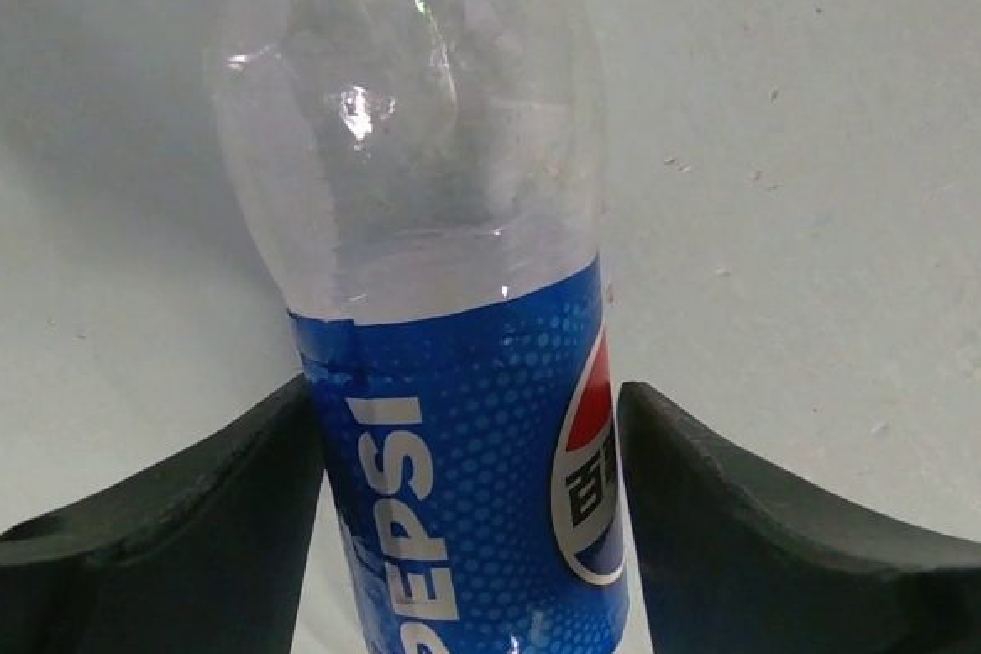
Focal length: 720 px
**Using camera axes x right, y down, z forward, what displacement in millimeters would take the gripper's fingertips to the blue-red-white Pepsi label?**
(0, -4, -39)

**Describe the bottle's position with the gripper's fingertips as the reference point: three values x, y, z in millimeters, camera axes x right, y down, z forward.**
(-13, -67, -5)

